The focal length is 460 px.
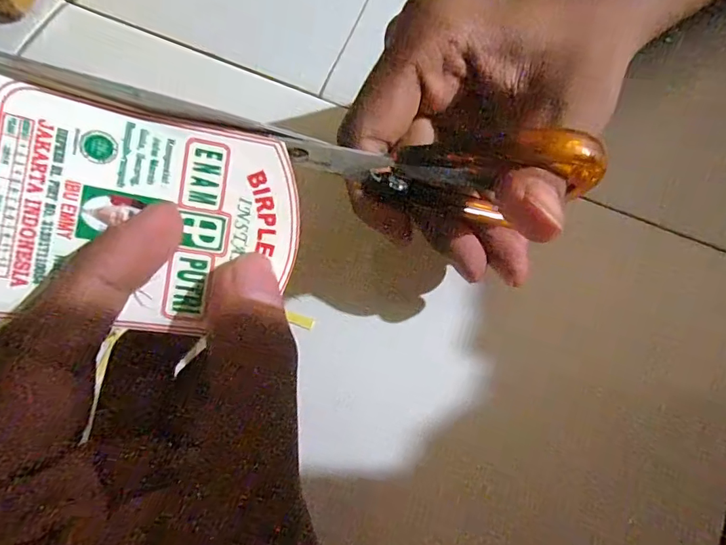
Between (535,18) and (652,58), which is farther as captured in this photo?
(652,58)

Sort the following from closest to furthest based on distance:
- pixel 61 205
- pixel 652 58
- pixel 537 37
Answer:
pixel 61 205 < pixel 537 37 < pixel 652 58

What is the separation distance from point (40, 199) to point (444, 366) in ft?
0.472

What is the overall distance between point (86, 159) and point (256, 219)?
42mm

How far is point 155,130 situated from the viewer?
0.410 ft

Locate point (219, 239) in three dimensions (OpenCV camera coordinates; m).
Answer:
(-0.039, -0.009, 0.130)

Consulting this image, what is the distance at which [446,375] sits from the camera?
0.188m

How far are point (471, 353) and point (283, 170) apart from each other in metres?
0.109

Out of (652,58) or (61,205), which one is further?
(652,58)

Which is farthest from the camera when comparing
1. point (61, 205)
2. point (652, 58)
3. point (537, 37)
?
point (652, 58)

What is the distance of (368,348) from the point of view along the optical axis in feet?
0.645

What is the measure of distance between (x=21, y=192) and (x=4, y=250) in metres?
0.014

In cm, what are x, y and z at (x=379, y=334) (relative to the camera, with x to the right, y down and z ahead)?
(0.8, 2.7, 19.8)

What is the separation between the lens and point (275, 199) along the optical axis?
0.132 m

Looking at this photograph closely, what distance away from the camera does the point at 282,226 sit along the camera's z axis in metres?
0.132

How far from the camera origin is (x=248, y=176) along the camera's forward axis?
0.427 feet

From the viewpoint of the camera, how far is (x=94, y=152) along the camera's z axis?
0.120 meters

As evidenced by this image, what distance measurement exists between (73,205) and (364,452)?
0.128 m

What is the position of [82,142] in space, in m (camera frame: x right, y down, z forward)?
(-0.068, -0.032, 0.119)

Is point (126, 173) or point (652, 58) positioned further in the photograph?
point (652, 58)

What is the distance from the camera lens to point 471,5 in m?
0.148

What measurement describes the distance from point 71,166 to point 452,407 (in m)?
0.148

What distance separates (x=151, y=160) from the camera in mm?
125
